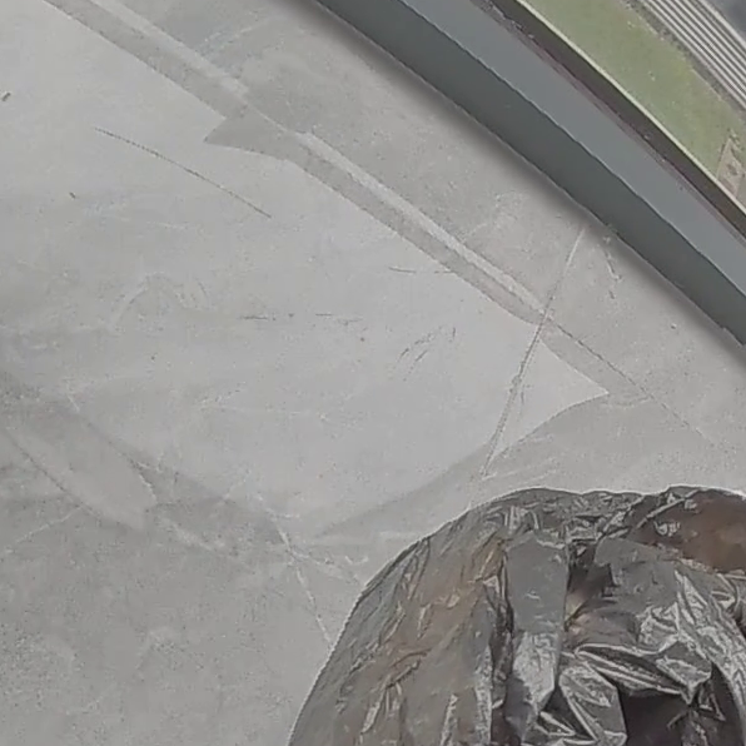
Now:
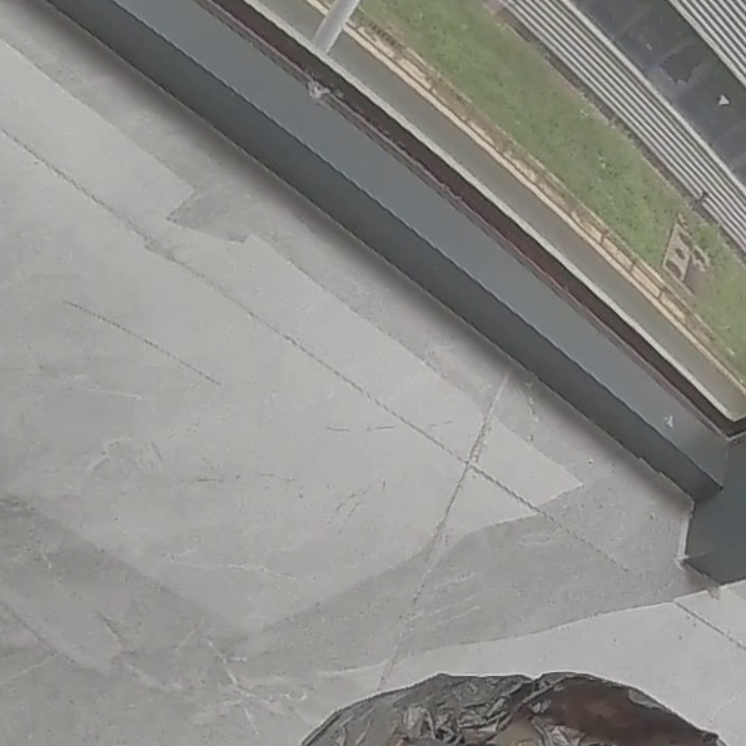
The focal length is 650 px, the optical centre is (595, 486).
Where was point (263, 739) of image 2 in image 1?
[317, 606]
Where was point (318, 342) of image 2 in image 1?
[379, 179]
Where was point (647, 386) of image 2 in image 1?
[731, 248]
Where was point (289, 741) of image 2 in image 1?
[348, 601]
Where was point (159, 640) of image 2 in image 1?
[200, 492]
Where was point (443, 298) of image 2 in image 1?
[514, 142]
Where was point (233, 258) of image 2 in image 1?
[285, 90]
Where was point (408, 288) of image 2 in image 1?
[475, 131]
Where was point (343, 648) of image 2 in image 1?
[408, 509]
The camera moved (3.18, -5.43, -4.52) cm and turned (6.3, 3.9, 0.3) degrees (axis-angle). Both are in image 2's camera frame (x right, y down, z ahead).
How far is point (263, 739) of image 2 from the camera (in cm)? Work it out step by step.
In image 1: (317, 606)
Lens distortion: too large to triangulate
Depth ≈ 36.4 cm
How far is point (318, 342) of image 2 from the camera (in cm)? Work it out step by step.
In image 1: (379, 179)
Lens distortion: too large to triangulate
Depth ≈ 45.7 cm
